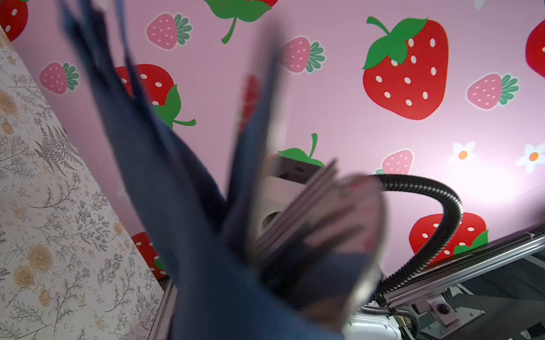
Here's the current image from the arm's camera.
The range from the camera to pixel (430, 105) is 69 centimeters.
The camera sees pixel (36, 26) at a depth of 55 centimeters.
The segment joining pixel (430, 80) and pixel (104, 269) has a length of 74 centimeters.
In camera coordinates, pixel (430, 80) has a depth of 68 centimeters.
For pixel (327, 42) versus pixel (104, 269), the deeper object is pixel (327, 42).
